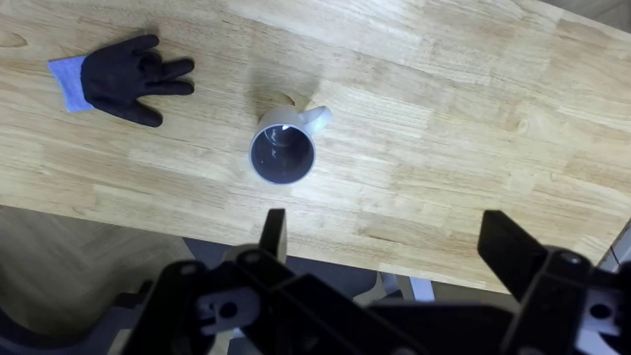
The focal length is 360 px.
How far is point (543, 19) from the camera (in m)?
0.540
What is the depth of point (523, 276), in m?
0.129
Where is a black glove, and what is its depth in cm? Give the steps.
Pixel: (125, 73)
Endpoints: (112, 114), (154, 53)
Size in the image = √((154 − 112)² + (114 − 53)²) = 74 px
Real size ≈ 10.9 cm
Distance = focal length × real size ÷ size in the image = 360 × 10.9 ÷ 74 = 53.0 cm
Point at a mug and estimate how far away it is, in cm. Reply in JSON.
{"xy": [281, 146], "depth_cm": 57.1}
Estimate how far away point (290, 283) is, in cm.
9.5
